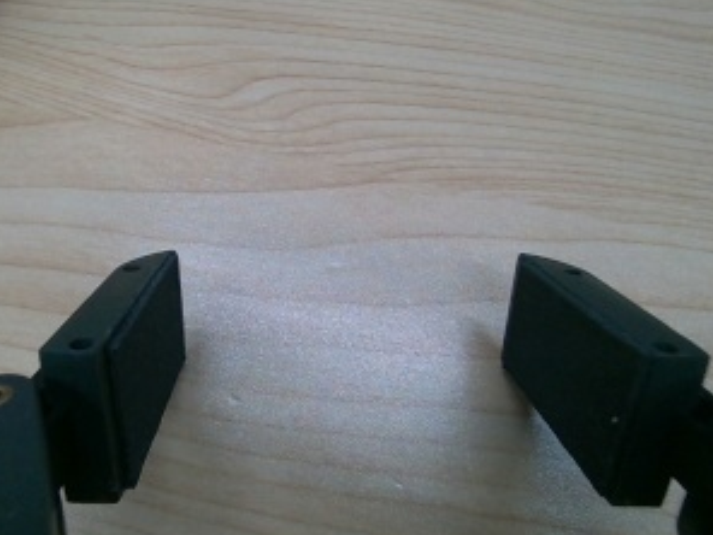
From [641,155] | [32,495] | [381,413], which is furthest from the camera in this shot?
[641,155]

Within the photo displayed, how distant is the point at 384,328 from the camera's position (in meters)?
0.109

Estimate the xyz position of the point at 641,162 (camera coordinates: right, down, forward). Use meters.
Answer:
(0.071, -0.026, 0.138)

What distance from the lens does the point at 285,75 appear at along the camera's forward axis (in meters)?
0.143

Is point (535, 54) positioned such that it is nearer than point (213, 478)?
No

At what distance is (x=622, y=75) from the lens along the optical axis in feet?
0.502

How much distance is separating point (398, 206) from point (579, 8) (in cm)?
9.6

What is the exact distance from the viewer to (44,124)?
127 millimetres

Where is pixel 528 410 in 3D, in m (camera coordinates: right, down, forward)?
(0.033, 0.028, 0.104)

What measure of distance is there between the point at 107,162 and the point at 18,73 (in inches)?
1.71

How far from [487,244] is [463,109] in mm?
41

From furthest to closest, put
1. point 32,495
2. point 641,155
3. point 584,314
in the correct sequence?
point 641,155, point 584,314, point 32,495

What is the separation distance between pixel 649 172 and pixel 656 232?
1.8cm

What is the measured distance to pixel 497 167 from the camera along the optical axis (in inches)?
5.25

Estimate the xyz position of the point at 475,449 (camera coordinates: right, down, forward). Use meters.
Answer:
(0.022, 0.034, 0.100)

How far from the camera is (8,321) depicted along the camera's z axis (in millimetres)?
102

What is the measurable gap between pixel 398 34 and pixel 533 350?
10.6cm

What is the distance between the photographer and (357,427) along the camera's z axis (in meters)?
0.099

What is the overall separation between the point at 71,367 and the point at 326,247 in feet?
0.219

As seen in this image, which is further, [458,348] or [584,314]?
[458,348]

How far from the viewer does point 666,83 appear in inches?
6.03

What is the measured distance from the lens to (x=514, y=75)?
15.0 centimetres

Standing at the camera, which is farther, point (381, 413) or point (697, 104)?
point (697, 104)
